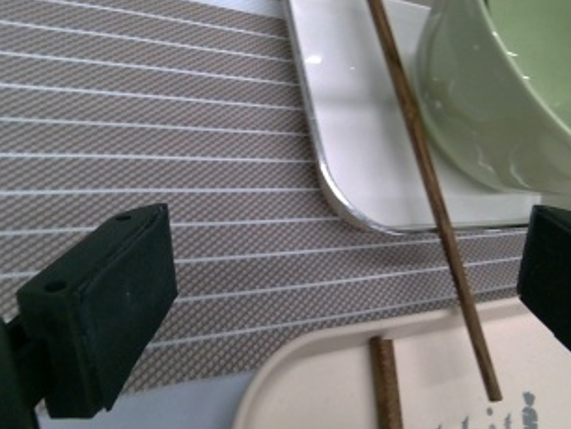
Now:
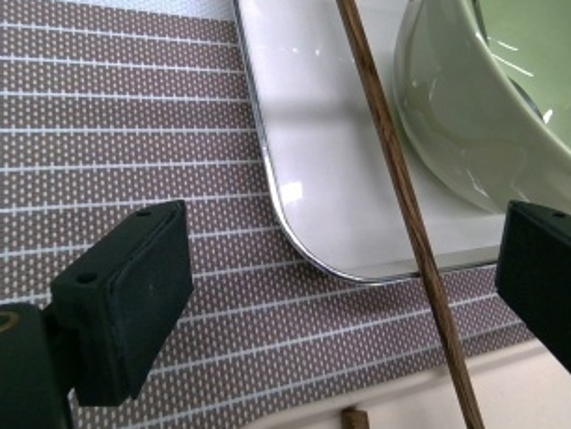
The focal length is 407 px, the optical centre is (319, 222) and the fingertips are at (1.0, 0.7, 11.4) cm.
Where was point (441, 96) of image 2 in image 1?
[458, 86]
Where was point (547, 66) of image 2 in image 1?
[543, 69]
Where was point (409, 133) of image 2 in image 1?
[428, 121]
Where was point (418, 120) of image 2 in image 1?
[437, 109]
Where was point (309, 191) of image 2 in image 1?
[342, 162]
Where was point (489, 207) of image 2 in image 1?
[495, 184]
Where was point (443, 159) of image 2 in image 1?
[456, 140]
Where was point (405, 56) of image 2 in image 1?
[427, 55]
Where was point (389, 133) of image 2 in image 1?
[413, 114]
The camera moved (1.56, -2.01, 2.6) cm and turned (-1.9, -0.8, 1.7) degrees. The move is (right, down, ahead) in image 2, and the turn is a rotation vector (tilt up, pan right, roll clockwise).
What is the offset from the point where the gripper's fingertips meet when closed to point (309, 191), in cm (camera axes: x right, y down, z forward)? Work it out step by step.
Match in image 1: (342, 162)
Lens distortion: small
Without the rotation = (342, 162) rotated by (1.9, 0.8, -1.7) degrees = (346, 147)
Disparity in y = 147 - 191 = -44 px
Pixels from centre = 147 - 222 = -75 px
Depth = (focal length × move down - pixels from centre × move ahead) / disparity = (407 × (-2.01) - (-75) × 2.6) / (-44) = (-818.07 - (-195)) / (-44) = -623.07 / (-44) = 14.2 cm
Right of the camera = (x - centre x) × depth / focal length = (309 - 319) × 14.2 / 407 = -0.3 cm
Down from the camera = (y - centre y) × depth / focal length = (191 - 222) × 14.2 / 407 = -1.1 cm
Offset = (right, down, depth) - fingertips = (-0.3, -1.1, 14.2) - (1.0, 0.7, 11.4) = (-1.3, -1.8, 2.8) cm
Is that point where the fingertips would close? no
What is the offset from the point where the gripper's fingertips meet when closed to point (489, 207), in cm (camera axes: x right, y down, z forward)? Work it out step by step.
Match in image 1: (495, 184)
Lens distortion: small
Without the rotation = (495, 184) rotated by (1.9, 0.8, -1.7) degrees = (501, 165)
Disparity in y = 165 - 207 = -42 px
Pixels from centre = 165 - 222 = -57 px
Depth = (focal length × move down - pixels from centre × move ahead) / disparity = (407 × (-2.01) - (-57) × 2.6) / (-42) = (-818.07 - (-148.2)) / (-42) = -669.87 / (-42) = 15.9 cm
Right of the camera = (x - centre x) × depth / focal length = (489 - 319) × 15.9 / 407 = 6.6 cm
Down from the camera = (y - centre y) × depth / focal length = (207 - 222) × 15.9 / 407 = -0.6 cm
Offset = (right, down, depth) - fingertips = (6.6, -0.6, 15.9) - (1.0, 0.7, 11.4) = (5.6, -1.3, 4.5) cm
Is that point where the fingertips would close? no
